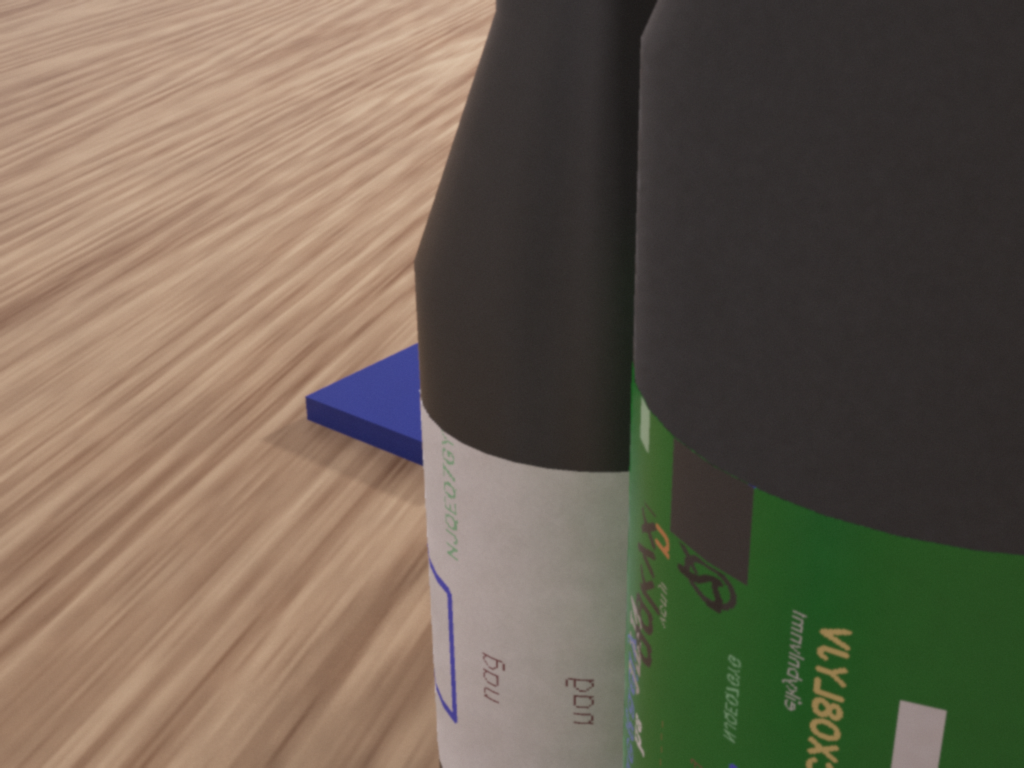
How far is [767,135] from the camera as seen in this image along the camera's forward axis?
0.11 metres

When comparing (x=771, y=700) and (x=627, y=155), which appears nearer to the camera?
(x=771, y=700)

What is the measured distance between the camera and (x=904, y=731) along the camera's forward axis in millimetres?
127

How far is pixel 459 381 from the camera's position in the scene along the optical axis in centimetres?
20.6

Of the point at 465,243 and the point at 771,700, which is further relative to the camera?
the point at 465,243

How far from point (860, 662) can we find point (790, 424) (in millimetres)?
24

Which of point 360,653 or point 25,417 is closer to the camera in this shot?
point 360,653

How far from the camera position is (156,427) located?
0.47 meters

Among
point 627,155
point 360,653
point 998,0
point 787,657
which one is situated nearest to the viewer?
point 998,0

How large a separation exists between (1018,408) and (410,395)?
36.4 cm

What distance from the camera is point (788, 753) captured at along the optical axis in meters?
0.14

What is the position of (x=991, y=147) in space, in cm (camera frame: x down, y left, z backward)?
(-1.8, -3.6, -10.3)

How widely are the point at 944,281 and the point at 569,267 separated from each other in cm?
8.7

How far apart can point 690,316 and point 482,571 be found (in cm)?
9.8

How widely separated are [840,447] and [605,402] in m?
0.08

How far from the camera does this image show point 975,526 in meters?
0.12

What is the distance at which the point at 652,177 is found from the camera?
0.13 m

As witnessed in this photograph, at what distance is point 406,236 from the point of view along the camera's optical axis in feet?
2.11

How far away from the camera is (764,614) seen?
13.2 centimetres

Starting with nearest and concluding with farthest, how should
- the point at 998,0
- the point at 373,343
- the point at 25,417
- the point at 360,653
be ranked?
the point at 998,0 → the point at 360,653 → the point at 25,417 → the point at 373,343

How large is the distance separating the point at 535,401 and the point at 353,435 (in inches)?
10.46

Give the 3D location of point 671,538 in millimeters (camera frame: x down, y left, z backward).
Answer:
(16, -17, -142)

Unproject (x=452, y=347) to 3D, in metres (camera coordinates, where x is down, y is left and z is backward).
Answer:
(-0.006, 0.009, -0.205)
